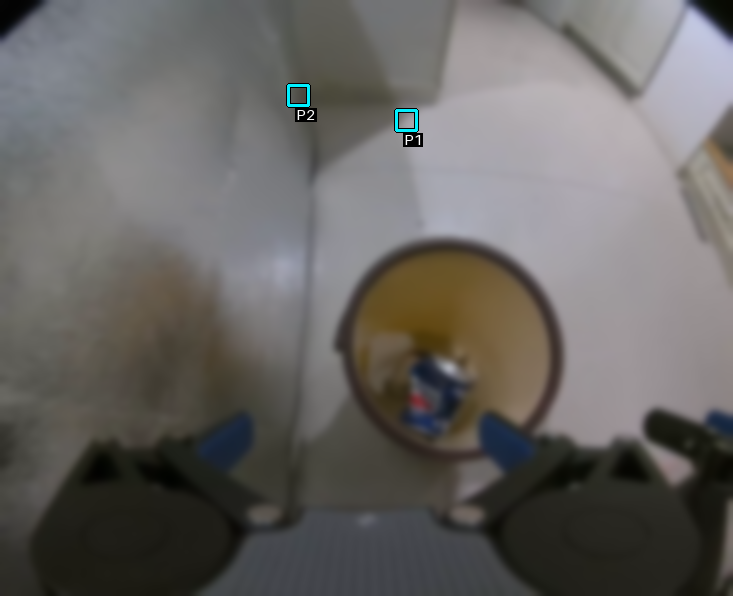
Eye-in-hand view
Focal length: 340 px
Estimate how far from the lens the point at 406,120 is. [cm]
roughly 81.1 cm
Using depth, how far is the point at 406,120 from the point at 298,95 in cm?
roughly 35.8 cm
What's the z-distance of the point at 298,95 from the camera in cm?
roughly 57.8 cm
